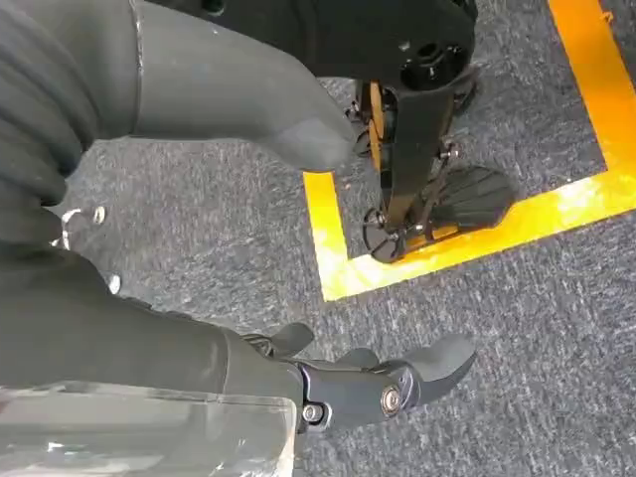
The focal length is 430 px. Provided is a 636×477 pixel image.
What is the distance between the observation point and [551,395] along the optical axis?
21.91 inches

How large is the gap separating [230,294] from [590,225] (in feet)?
2.22

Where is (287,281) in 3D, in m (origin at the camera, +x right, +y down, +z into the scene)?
(-0.056, 0.084, 0.839)

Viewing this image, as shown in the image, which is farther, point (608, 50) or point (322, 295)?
point (322, 295)

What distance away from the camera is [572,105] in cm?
60.8

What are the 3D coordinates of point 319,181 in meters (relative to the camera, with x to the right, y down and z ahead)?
(0.005, -0.111, 0.843)

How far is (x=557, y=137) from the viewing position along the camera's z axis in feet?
2.01

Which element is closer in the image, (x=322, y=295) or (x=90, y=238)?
(x=322, y=295)

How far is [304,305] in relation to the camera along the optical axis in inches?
31.78

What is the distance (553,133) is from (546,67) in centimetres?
11.2

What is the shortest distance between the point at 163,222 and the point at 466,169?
2.420 feet

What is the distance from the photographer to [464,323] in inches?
25.16

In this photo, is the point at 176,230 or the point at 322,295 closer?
the point at 322,295

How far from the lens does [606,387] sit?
0.52 meters

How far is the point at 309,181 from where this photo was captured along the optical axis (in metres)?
0.86

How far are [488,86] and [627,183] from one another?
0.26 metres

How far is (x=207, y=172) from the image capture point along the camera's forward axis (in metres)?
1.03

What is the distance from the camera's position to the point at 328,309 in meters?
0.78

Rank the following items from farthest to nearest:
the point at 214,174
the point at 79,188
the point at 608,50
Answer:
the point at 79,188 > the point at 214,174 > the point at 608,50

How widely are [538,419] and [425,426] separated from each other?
0.538ft

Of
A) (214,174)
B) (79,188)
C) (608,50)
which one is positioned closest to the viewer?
(608,50)

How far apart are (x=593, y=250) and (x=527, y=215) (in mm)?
103

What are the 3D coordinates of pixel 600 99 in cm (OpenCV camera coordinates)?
(41.2, -20.3, 58.8)
